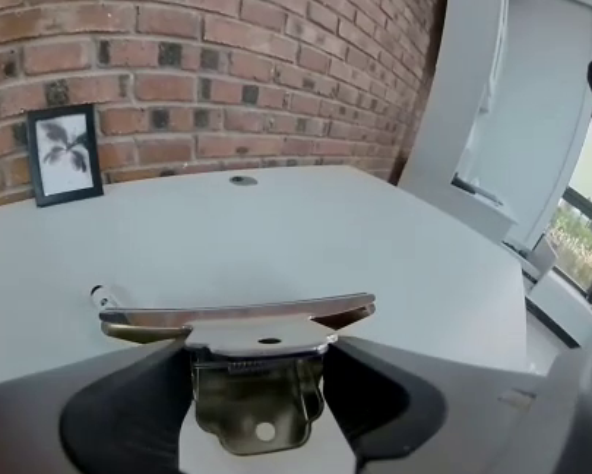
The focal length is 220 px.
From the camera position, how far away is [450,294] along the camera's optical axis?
0.934 feet

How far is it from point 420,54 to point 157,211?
4.042 ft

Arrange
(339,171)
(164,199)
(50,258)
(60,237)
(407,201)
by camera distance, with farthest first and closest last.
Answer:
(339,171)
(407,201)
(164,199)
(60,237)
(50,258)

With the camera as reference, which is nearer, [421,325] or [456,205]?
[421,325]

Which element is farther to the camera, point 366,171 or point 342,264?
point 366,171

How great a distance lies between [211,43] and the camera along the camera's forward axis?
30.8cm

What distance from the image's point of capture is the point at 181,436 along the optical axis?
93 mm

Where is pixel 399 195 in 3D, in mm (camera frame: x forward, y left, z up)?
(610, -294, 116)

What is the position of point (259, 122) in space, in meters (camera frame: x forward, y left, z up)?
(0.476, 0.078, 0.268)

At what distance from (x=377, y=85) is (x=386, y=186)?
39.5cm

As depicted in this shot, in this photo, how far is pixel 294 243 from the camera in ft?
0.96

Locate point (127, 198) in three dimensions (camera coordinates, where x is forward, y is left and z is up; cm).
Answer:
(28.5, 26.4, 6.3)

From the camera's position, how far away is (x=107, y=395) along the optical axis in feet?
0.12

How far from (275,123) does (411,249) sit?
1.346 feet

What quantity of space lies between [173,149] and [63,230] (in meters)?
0.25

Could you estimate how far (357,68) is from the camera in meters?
0.59

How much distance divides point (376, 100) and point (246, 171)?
0.61 metres

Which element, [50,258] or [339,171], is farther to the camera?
[339,171]

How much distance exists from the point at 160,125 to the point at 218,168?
0.16 m

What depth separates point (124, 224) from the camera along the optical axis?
0.766 ft

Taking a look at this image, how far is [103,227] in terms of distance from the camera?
0.22m

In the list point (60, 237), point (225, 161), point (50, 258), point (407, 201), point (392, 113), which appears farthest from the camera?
point (392, 113)

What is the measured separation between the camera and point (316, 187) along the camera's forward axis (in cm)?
49.3
